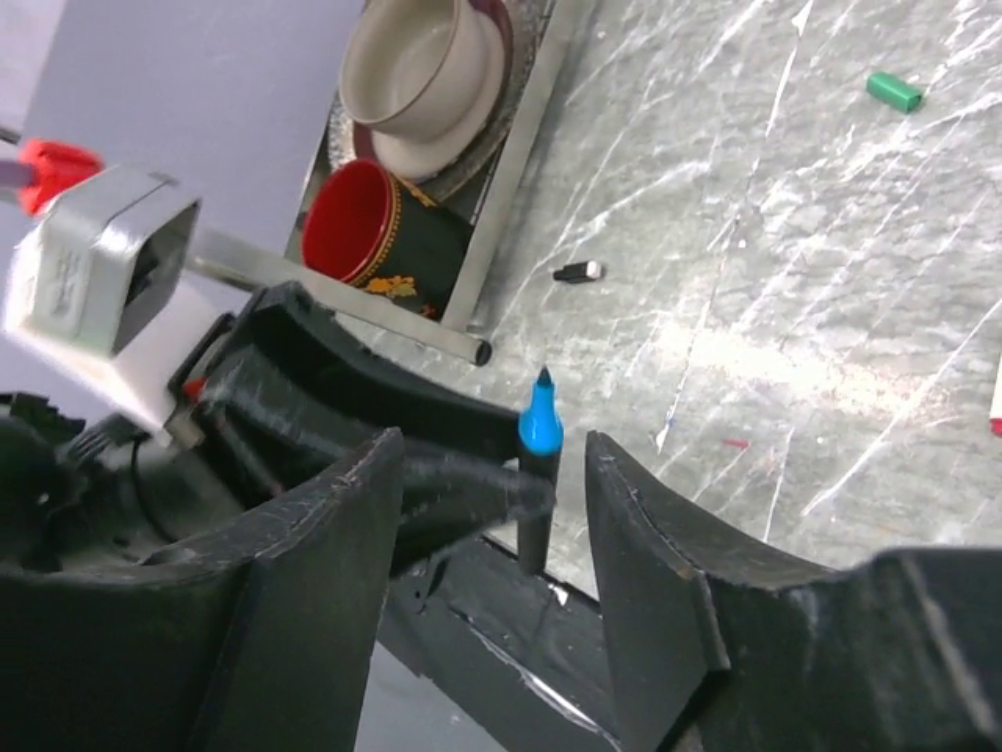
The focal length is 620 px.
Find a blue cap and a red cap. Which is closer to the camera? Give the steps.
Blue cap: pixel (540, 431), depth ≈ 21.9 cm
Red cap: pixel (64, 165), depth ≈ 17.7 cm
Comparison: 17.7 < 21.9
Closer to the camera: red cap
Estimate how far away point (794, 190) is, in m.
0.386
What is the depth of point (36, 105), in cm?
56.6
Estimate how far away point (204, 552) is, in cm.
7.8
